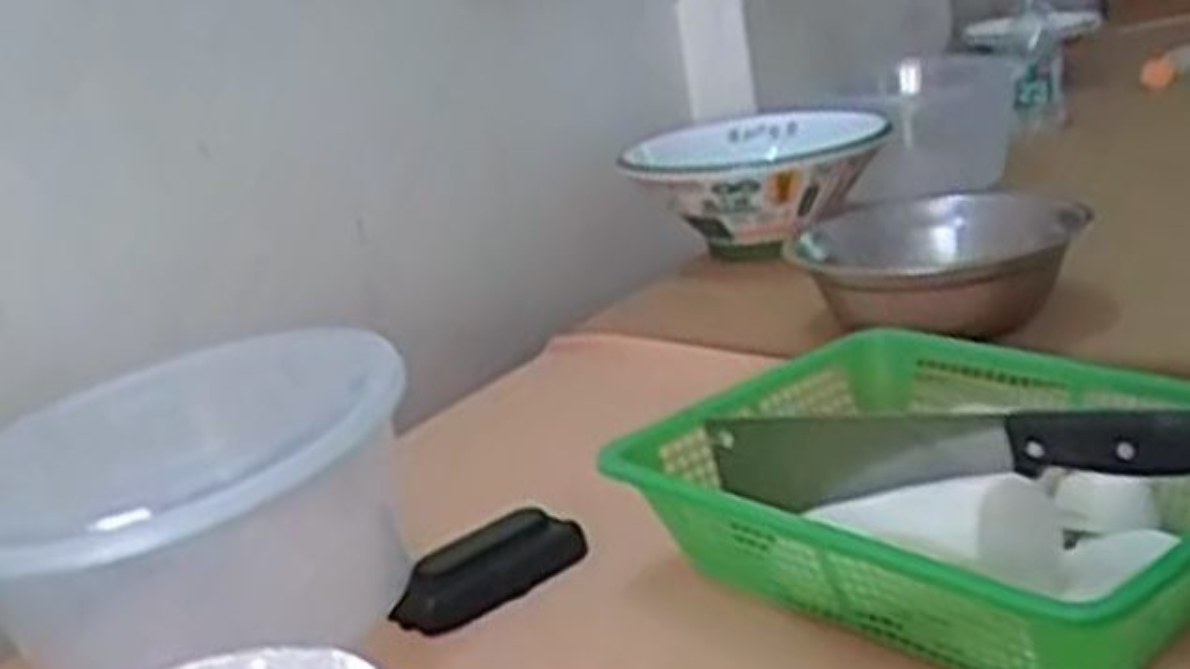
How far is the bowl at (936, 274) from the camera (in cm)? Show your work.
Edges: (783, 253), (1067, 253)
True span ≈ 19.8 cm
Span in the image = 1067 - 783 = 284 px
Focal length ≈ 1460 px
Distance = focal length · true span / span in the image = 1460 · 19.8 / 284 = 101.8 cm
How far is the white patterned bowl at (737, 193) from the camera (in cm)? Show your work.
Edges: (617, 167), (892, 127)
True span ≈ 24.7 cm
Span in the image = √((892 - 617)² + (167 - 127)²) = 278 px
Distance = focal length · true span / span in the image = 1460 · 24.7 / 278 = 129.7 cm
